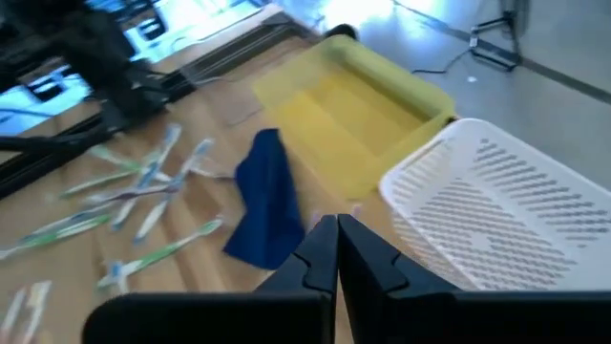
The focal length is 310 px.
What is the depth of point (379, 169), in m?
0.379
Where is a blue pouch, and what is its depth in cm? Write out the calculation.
Position in the image: (265, 212)
Edge pixels: (260, 266), (280, 138)
Apparent span = sqrt((280 - 260)**2 + (266 - 138)**2) = 130 px
True span ~ 17.9 cm
Depth = focal length * true span / apparent span = 310 * 17.9 / 130 = 42.7 cm
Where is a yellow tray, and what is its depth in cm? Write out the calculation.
Position in the image: (353, 115)
Edge pixels: (294, 156), (393, 63)
Apparent span = sqrt((393 - 294)**2 + (156 - 63)**2) = 136 px
True span ~ 20.9 cm
Depth = focal length * true span / apparent span = 310 * 20.9 / 136 = 47.6 cm
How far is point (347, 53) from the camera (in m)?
0.550
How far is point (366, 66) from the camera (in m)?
0.527
